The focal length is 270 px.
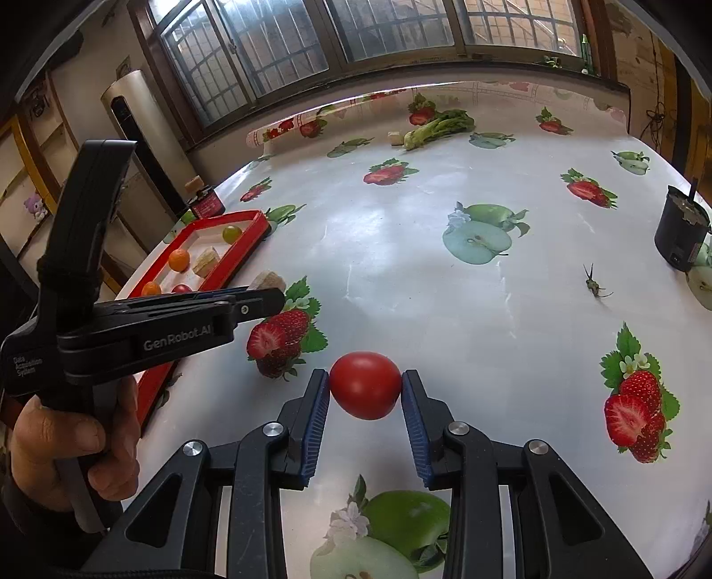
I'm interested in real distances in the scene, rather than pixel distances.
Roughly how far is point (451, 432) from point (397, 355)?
100 mm

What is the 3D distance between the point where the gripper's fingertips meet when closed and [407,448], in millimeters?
47

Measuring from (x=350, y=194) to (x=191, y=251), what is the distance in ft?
0.892

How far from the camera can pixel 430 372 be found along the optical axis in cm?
15.8

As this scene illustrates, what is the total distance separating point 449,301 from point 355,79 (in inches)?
52.75

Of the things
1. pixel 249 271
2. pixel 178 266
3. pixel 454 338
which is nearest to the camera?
pixel 454 338

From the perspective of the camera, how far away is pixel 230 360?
0.688 feet

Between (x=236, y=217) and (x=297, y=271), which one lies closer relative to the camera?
(x=297, y=271)

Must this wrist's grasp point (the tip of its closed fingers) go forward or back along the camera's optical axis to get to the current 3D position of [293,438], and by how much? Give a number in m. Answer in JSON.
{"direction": "back", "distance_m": 0.057}

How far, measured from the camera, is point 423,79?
0.883 m

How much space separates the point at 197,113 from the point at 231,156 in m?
0.591

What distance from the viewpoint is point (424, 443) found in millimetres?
73

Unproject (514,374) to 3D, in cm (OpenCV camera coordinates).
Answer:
(8.9, 4.0, 14.0)

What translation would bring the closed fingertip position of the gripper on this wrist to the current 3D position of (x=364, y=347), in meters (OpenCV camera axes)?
(0.000, -0.009, 0.054)

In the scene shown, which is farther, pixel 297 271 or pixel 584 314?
pixel 297 271

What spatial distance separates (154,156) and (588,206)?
215.7cm

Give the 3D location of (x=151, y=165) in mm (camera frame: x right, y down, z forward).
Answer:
(-1454, -970, 1275)

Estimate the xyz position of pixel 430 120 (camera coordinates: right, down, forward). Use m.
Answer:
(0.134, -0.371, 0.443)

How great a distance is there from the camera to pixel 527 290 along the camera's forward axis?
0.563 ft

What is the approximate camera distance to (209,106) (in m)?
1.451

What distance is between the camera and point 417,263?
217mm

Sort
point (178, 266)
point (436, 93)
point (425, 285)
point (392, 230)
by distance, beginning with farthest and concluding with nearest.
point (436, 93)
point (178, 266)
point (392, 230)
point (425, 285)

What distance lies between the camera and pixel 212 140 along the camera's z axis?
1.476m

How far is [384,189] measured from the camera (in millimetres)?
310

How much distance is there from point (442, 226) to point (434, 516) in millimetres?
227

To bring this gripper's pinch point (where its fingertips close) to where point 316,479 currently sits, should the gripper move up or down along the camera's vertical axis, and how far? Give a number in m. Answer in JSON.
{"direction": "down", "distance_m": 0.063}

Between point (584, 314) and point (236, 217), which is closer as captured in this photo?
point (584, 314)
